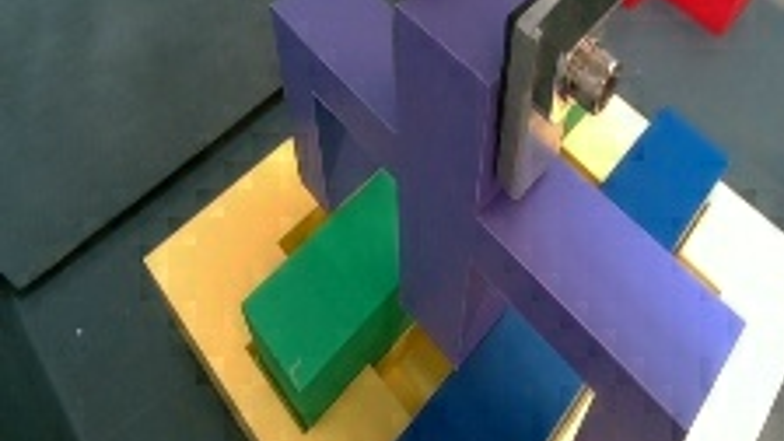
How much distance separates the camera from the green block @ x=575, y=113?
28.9 centimeters

